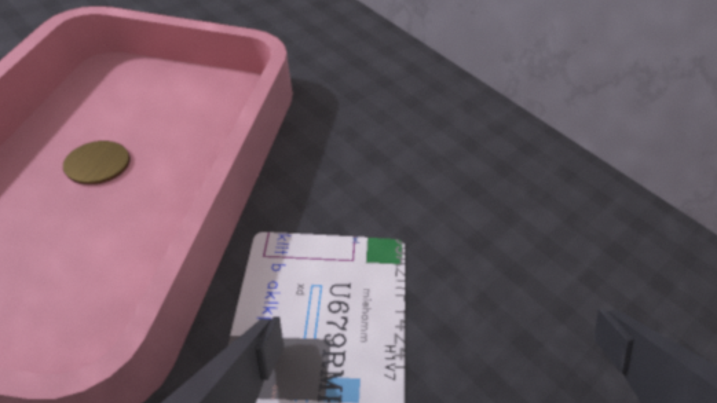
Operator: I'm trying to aim at the coin at x=97, y=162 — tell me the sideways and up/down shift.
Robot: left 12.5 centimetres and up 4.2 centimetres
Operator: If the end effector travels 1 centimetre straight along where it's pointed, does it stop short of the tray at x=66, y=242? Answer yes or no.
Robot: yes
Operator: What is the distance between the camera and point x=369, y=117?
Robot: 20.1 centimetres
Operator: Starting from the current fingertip position, how should the arm move in the gripper frame to reach the card at x=325, y=370?
Robot: left 3.4 centimetres, down 1.2 centimetres and back 0.5 centimetres
Operator: Is the tray at x=66, y=242 leftward or rightward of the gripper?
Robot: left
Operator: Along the approach vector, what's the offset from the TCP to the coin at x=97, y=162?
Robot: 5.2 centimetres
Operator: left or right for point x=369, y=117
Robot: left
